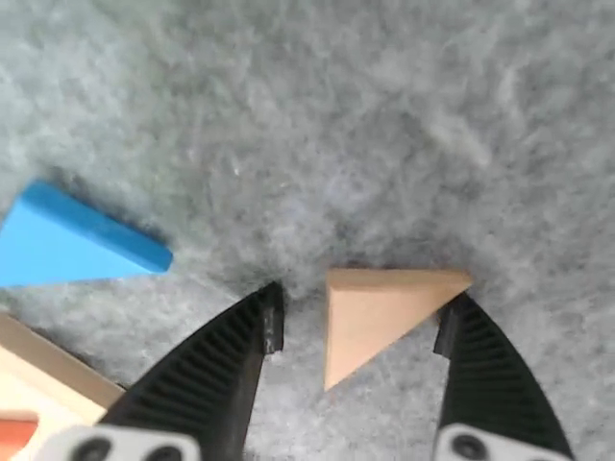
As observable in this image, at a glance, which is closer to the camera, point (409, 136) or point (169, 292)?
point (409, 136)

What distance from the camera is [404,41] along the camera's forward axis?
0.084 meters

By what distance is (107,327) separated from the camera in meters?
0.122

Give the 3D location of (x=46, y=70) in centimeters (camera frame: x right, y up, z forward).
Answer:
(-5.4, 3.2, 8.6)

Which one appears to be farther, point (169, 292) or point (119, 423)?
point (169, 292)

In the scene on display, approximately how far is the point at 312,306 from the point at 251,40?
0.068m

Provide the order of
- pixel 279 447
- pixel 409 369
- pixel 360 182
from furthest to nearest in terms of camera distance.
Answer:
pixel 279 447
pixel 409 369
pixel 360 182

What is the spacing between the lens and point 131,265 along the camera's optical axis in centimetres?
10.1

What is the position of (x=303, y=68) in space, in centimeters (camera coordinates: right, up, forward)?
(-0.3, 3.2, 8.6)

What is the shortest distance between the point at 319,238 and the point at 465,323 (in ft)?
0.134

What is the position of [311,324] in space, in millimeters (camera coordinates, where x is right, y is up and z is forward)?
(-1, -26, 121)

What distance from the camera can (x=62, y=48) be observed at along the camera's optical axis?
0.084 metres

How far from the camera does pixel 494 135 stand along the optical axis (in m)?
0.094

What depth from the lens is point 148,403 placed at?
81 mm

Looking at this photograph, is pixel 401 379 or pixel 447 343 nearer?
pixel 447 343

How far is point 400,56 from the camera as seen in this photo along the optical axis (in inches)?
3.36

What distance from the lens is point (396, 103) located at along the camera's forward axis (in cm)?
9.0

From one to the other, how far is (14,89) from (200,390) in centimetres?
7.2

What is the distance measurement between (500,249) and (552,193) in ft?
0.058

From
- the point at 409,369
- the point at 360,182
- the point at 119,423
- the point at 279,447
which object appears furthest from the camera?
the point at 279,447

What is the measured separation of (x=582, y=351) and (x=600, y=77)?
81mm

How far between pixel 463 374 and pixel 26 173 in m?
0.105

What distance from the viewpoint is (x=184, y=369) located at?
9.0cm
